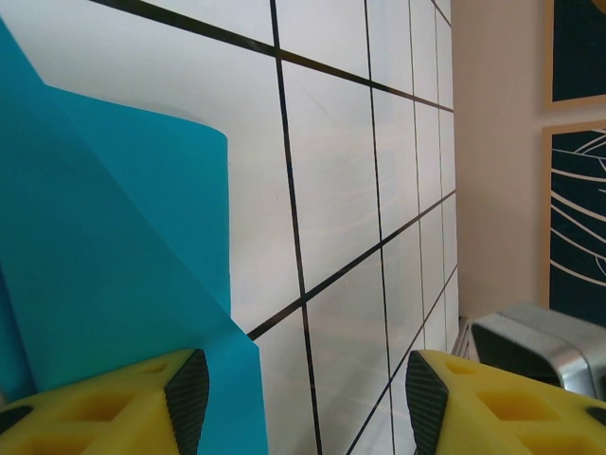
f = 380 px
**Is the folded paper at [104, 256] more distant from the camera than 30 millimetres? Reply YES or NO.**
YES

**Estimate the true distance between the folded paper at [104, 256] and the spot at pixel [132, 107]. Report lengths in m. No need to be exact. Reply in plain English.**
The spot at pixel [132, 107] lies at a distance from the folded paper at [104, 256] of about 0.04 metres.

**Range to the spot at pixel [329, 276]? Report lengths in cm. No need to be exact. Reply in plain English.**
Relative to the camera, the spot at pixel [329, 276] sits at a depth of 18 centimetres.

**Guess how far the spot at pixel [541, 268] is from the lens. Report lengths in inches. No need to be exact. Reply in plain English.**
The depth of the spot at pixel [541, 268] is 21 inches.

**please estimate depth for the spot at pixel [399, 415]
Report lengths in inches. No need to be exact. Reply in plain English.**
The camera sees the spot at pixel [399, 415] at a depth of 11 inches.

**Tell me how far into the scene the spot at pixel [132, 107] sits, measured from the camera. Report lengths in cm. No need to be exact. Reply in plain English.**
From the lens, the spot at pixel [132, 107] is about 9 centimetres away.

